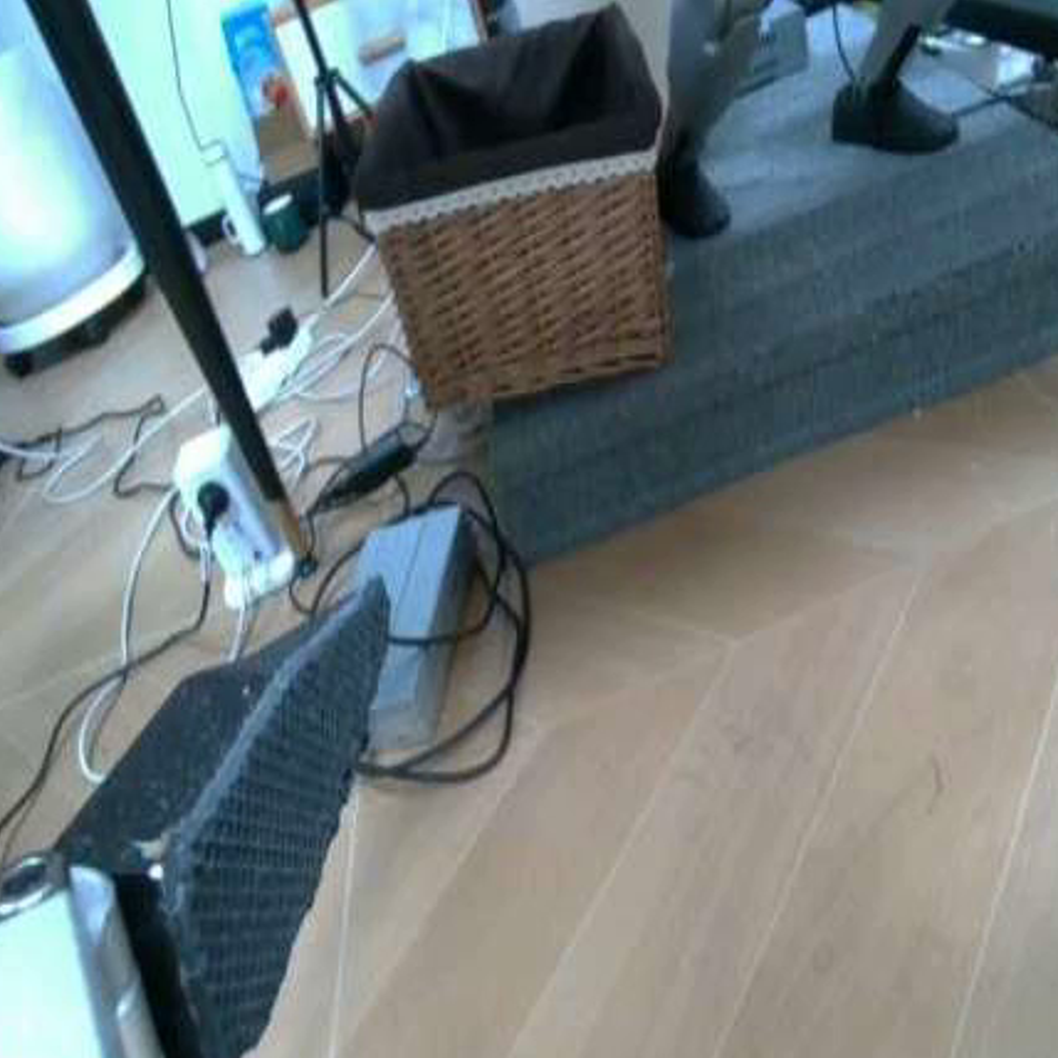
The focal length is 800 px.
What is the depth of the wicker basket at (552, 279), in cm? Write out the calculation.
True span ≈ 28.8 cm
Edges: (401, 312), (664, 255)
Apparent span = √((664 - 401)² + (312 - 255)²) = 269 px
Distance from the camera = focal length × true span / apparent span = 800 × 28.8 / 269 = 85.7 cm
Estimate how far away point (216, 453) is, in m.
1.01
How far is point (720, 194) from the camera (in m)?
1.18
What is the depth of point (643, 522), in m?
0.94
